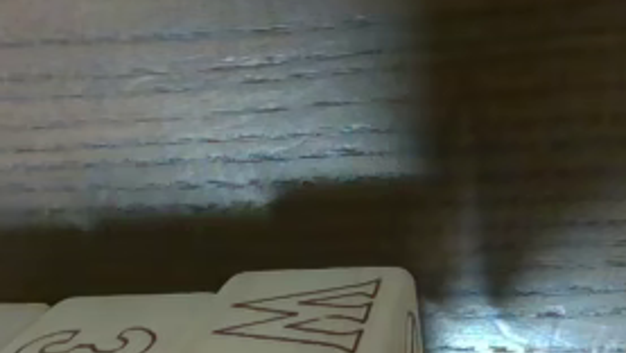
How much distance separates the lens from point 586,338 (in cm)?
10.6

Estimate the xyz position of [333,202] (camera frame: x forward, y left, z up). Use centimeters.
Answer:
(11.0, -0.3, -0.4)

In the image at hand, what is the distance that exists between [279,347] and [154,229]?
0.111 feet

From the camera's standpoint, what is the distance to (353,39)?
0.334 feet

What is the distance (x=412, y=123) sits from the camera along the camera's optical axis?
0.338 ft

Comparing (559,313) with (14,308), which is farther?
(14,308)

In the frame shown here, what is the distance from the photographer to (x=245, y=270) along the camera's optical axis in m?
0.12

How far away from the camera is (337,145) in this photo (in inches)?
4.21

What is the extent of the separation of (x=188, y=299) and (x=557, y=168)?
0.193ft

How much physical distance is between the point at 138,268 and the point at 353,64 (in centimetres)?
4.9

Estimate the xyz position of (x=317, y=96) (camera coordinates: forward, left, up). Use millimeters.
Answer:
(105, -1, 11)

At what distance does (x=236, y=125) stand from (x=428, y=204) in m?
0.03

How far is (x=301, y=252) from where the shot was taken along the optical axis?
0.11 metres

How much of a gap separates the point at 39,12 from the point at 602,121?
3.15 inches

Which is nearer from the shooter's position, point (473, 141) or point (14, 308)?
point (473, 141)

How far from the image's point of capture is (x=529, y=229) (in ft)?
0.34

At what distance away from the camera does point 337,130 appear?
0.11 meters

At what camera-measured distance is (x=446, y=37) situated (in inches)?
3.87

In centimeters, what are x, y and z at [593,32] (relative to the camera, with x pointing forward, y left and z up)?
(9.3, -3.7, 1.9)

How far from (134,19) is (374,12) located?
0.03 m

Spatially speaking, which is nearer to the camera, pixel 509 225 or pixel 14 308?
pixel 509 225
